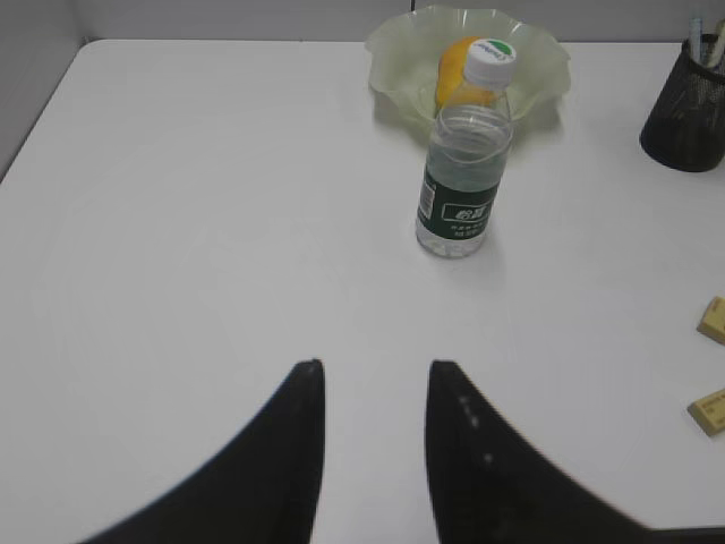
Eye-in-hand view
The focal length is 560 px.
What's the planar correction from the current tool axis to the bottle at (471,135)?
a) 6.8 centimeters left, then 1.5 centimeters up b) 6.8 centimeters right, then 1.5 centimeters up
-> b
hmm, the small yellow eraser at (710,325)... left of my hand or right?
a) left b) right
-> b
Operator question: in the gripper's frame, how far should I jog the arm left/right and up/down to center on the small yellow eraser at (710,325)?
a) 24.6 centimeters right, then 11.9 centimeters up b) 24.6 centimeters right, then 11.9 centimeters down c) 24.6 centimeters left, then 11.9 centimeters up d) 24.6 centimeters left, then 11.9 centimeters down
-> b
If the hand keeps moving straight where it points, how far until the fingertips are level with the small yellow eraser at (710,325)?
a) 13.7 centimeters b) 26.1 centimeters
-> b
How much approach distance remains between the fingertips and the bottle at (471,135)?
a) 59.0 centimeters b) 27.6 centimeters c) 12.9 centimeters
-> b
